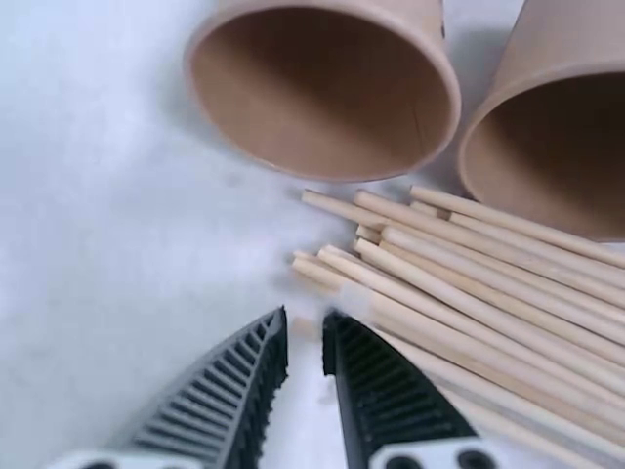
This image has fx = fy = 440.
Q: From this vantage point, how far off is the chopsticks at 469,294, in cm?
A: 14.1 cm
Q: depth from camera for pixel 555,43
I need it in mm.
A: 107 mm
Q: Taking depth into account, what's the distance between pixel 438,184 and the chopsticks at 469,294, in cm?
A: 4.2 cm
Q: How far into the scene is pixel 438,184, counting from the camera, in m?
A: 0.160 m
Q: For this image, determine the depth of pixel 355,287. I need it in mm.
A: 137 mm
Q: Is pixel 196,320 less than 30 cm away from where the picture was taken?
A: yes
